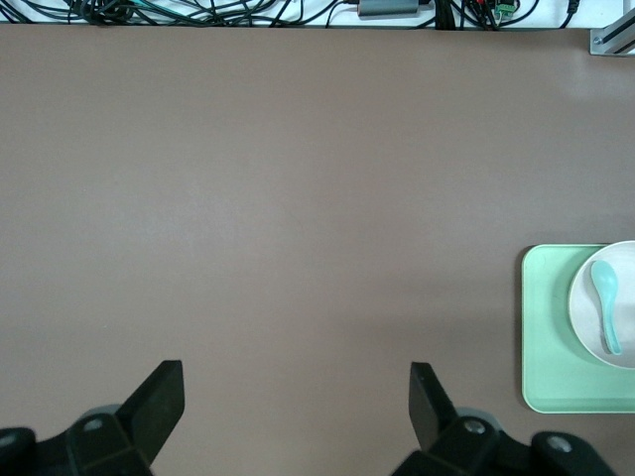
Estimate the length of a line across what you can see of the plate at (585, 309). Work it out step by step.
Real span ≈ 17.5 cm
Opposite edges: (601, 249), (601, 360)
Apparent span = 360 - 249 = 111 px
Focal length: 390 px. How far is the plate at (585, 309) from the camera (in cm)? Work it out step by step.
Depth = focal length · real span / apparent span = 390 · 17.5 / 111 = 61.5 cm
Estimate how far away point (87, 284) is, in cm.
60.7
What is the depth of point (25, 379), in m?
0.60
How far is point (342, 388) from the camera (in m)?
0.61
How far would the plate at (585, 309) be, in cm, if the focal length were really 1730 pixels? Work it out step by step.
Depth = focal length · real span / apparent span = 1730 · 17.5 / 111 = 272.7 cm
